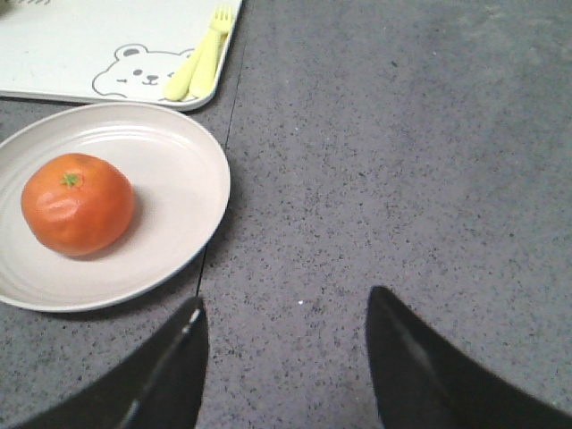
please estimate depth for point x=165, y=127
Approx. 38.9 cm.

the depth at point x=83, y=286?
Approx. 30.0 cm.

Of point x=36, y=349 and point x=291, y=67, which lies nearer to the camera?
Point x=36, y=349.

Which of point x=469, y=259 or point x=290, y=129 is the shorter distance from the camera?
Point x=469, y=259.

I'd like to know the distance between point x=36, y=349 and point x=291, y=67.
Approx. 35.5 cm.

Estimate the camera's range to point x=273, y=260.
Approx. 31.7 cm.

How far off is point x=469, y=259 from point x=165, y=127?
Approx. 27.2 cm.

